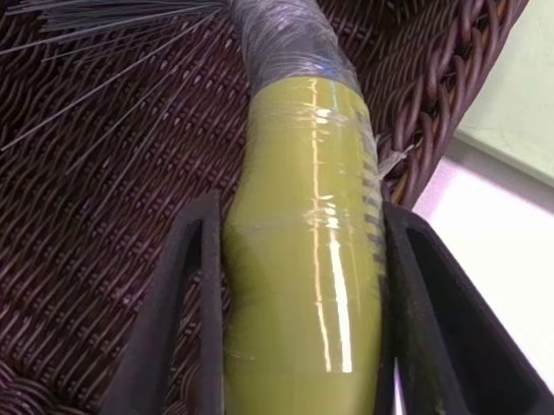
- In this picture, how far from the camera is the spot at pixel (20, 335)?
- 265 millimetres.
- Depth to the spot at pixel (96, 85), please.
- 299 millimetres.
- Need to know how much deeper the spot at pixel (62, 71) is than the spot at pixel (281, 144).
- 186 millimetres.
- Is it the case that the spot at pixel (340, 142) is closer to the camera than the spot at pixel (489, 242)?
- Yes.
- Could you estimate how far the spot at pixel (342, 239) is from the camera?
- 107 millimetres.
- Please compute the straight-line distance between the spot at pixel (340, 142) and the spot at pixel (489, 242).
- 190 millimetres.
